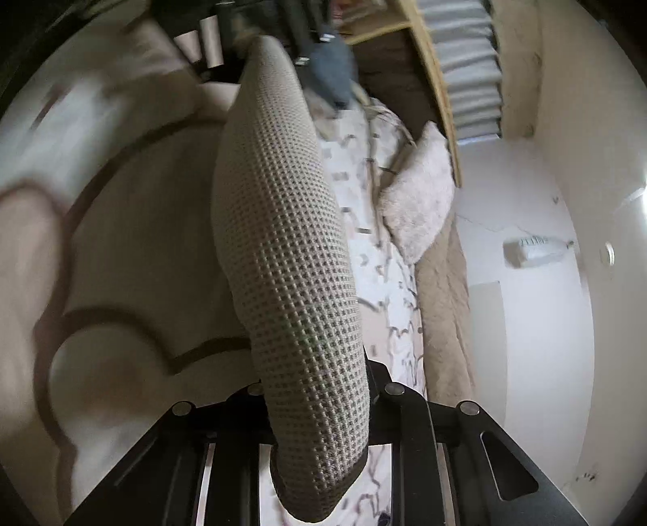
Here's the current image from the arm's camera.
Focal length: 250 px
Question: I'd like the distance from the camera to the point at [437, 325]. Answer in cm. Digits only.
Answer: 93.1

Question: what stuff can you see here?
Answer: pillows, patterned bedding, a brown blanket, a wall-mounted unit, curtain and black gripper

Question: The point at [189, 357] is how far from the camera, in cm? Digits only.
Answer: 12.8

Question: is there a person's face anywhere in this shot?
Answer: no, none visible

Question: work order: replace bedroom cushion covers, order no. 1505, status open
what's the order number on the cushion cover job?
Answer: order no. 1505

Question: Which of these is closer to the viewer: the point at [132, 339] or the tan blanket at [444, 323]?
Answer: point at [132, 339]

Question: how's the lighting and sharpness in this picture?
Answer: it's a bit dim and soft overall, with a bright spot by the wall on the right.

